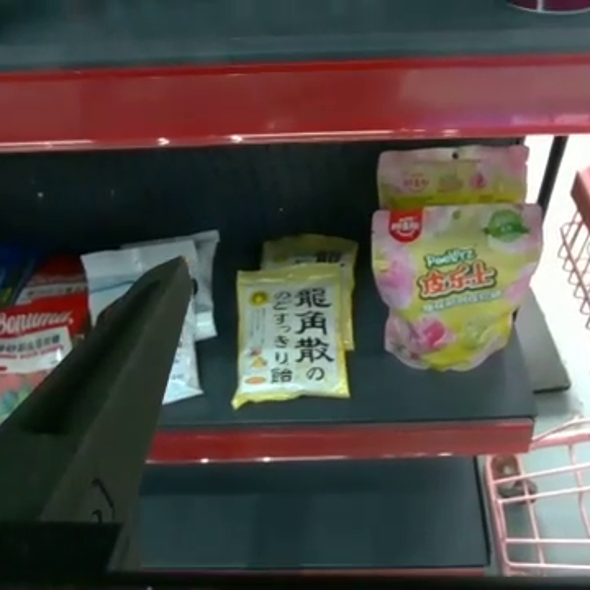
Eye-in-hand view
Question: How wide must the gripper open to fit around the yellow bag at pixel (292, 354)?
Answer: To grasp the yellow bag at pixel (292, 354), the gripper must open about 0.117 meters.

Question: Find the distance between the yellow bag at pixel (292, 354) and the camera.
Answer: The yellow bag at pixel (292, 354) has a depth from the camera of 0.624 meters.

